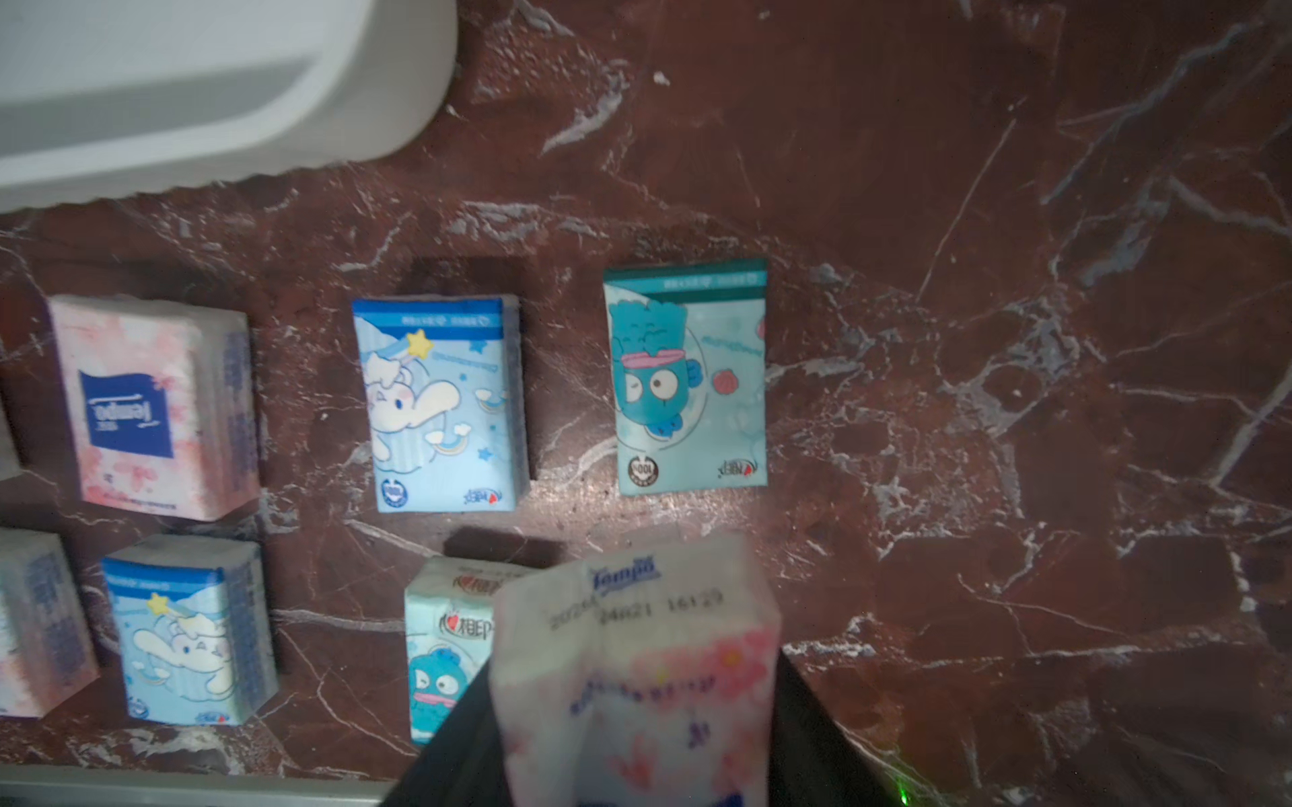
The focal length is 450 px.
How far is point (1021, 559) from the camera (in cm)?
18.6
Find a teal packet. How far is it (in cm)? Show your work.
Pixel: (684, 315)
Edge pixels: (684, 267), (700, 489)
Apparent span = √((700 − 684)² + (489 − 267)²) = 223 px
Physical span ≈ 7.0 cm
Distance from the camera = focal length × physical span ÷ apparent span = 450 × 7.0 ÷ 223 = 14.1 cm
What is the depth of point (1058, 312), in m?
0.16
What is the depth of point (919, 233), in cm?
16.1
